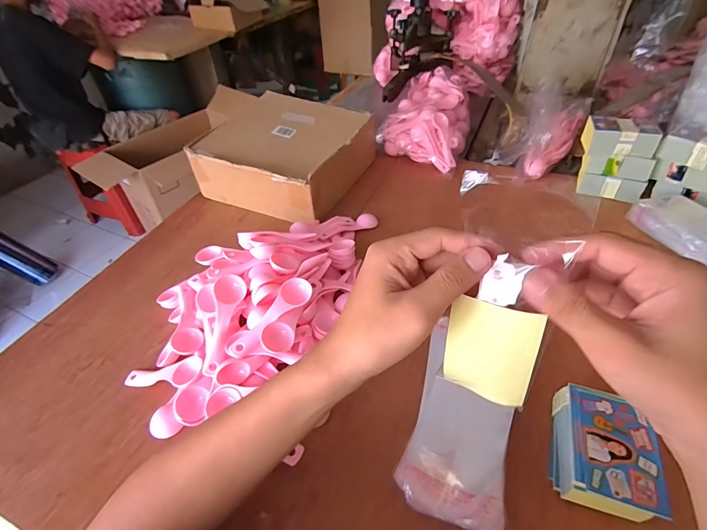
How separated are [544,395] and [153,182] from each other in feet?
6.514

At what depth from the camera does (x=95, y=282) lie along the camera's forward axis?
573mm

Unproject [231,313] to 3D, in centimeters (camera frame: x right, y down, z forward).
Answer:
(-13.8, 5.5, 41.8)

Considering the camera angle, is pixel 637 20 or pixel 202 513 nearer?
pixel 202 513

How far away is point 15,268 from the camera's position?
6.338 feet

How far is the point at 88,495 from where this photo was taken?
0.354 meters

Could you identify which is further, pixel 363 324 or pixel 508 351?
pixel 508 351

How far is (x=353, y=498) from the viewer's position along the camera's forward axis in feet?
1.119

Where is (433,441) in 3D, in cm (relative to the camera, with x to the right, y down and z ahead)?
(7.5, 16.6, 34.9)

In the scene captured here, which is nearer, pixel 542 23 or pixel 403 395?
pixel 403 395

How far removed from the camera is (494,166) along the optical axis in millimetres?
742

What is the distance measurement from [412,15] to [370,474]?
3.471 feet

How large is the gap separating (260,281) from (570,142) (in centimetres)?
65.8

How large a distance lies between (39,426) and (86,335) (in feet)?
0.391

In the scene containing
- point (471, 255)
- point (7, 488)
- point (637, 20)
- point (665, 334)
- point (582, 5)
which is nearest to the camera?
point (665, 334)

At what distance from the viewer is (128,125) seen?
2.207m

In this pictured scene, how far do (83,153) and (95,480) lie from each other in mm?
2261

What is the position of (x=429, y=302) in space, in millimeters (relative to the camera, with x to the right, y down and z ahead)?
(45, 22, 218)

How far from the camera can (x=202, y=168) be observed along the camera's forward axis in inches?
26.23

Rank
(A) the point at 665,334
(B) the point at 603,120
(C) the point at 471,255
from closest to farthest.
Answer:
1. (A) the point at 665,334
2. (C) the point at 471,255
3. (B) the point at 603,120

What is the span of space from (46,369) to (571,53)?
3.668 feet

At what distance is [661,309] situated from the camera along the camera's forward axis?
183 millimetres

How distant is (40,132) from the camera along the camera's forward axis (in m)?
1.899
